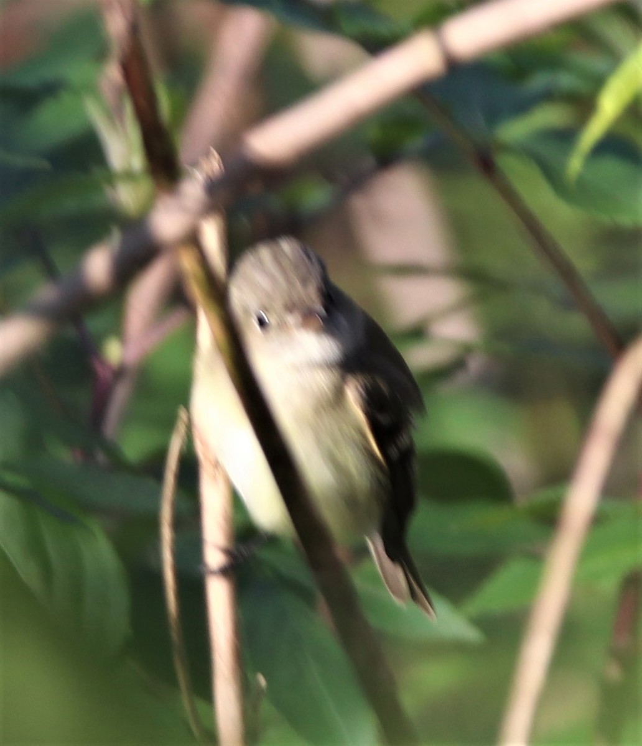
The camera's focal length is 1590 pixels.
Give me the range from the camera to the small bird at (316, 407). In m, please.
Estimated at 0.420 meters.
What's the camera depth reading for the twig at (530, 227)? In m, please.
Around 0.412 meters.
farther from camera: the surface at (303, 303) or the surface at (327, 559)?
the surface at (303, 303)
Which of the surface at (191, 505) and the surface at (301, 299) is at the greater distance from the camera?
The surface at (301, 299), I'd say.
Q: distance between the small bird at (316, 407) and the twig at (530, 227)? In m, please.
About 0.073 meters, straight-line.
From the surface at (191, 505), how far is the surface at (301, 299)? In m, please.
0.076 meters or so.
